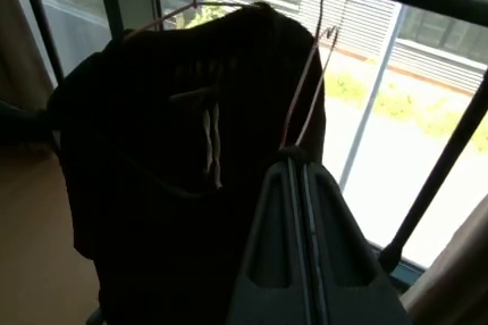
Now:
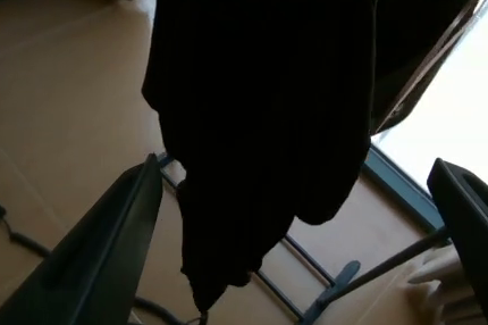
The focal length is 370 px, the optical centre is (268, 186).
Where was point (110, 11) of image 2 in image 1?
[45, 166]
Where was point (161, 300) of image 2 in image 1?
out of view
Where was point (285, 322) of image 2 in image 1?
out of view
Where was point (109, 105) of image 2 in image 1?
[55, 253]
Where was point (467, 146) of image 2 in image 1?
[388, 197]
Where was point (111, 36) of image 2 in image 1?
[47, 189]
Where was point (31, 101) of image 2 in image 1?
out of view
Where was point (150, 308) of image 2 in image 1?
out of view
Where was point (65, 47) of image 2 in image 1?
[2, 210]
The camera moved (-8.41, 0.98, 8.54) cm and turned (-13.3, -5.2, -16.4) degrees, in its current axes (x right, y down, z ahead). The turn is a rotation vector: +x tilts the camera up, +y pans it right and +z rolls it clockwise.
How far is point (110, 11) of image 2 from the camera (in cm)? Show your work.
Match in image 1: (45, 166)
Lens distortion: small
Without the rotation = (45, 166) rotated by (13.3, 5.2, 16.4) degrees = (104, 22)
Disparity in y = 22 - 11 = 11 px
Pixels from centre = 22 - 186 = -164 px
Depth = (focal length * move down - pixels from centre * move ahead) / disparity = (370 * 0.98 - (-164) * 8.54) / 11 = (362.6 - (-1400.56)) / 11 = 1763.16 / 11 = 160.3 cm
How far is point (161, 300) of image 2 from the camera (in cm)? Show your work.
Match in image 1: out of view, so can't triangulate
Estimated depth ~ 119.5 cm
